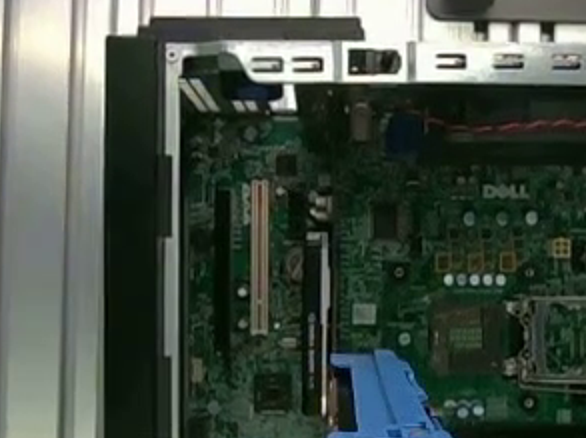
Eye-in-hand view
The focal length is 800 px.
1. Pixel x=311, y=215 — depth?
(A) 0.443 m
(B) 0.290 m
A
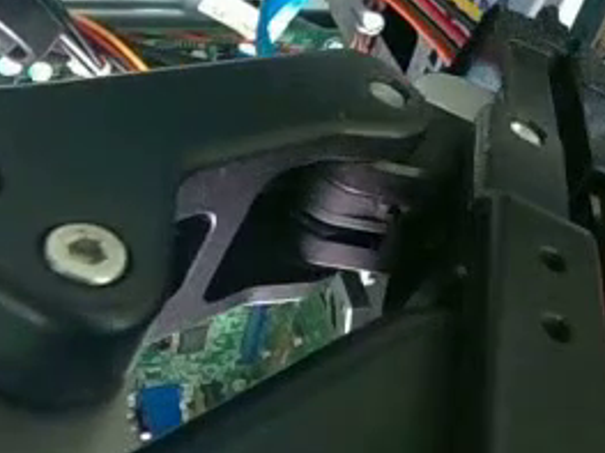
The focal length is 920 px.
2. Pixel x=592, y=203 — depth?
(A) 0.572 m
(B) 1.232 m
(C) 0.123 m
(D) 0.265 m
C
